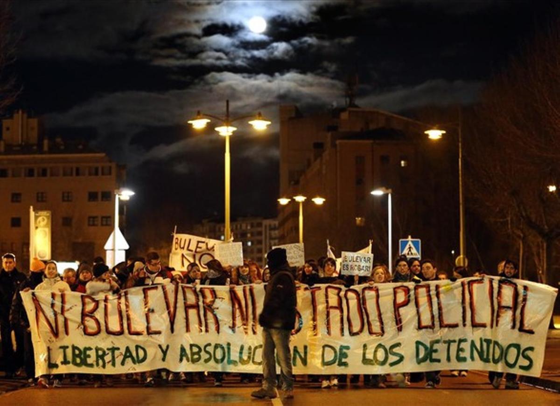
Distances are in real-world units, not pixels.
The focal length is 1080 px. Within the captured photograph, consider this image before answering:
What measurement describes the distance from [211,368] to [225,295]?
44.4 inches

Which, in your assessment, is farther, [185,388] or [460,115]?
[460,115]

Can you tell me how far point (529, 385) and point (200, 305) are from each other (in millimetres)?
5302

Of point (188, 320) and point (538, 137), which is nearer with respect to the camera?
point (188, 320)

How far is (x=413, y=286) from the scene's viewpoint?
16.4 metres

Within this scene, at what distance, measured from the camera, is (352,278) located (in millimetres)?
17531

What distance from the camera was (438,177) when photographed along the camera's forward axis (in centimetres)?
7050

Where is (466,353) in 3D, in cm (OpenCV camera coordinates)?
(276, 224, 1605)

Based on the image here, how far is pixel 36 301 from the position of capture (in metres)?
16.5

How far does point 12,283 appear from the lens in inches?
699

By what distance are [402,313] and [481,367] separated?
1.40m

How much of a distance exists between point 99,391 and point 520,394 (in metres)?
5.97

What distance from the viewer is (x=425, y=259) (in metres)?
17.6

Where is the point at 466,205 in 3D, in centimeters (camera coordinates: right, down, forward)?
(968, 12, 5606)

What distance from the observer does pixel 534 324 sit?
1593 cm

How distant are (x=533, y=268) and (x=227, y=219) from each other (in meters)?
33.7

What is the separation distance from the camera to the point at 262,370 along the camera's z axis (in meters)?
15.5

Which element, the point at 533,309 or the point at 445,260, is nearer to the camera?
the point at 533,309

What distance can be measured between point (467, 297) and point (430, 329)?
2.36ft

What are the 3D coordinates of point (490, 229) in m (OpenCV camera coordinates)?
(11.98, 1.52, 61.69)

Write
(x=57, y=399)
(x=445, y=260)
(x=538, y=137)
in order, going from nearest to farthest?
(x=57, y=399) < (x=538, y=137) < (x=445, y=260)

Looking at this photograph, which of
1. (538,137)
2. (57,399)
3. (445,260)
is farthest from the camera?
(445,260)

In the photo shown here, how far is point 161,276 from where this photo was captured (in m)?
17.5
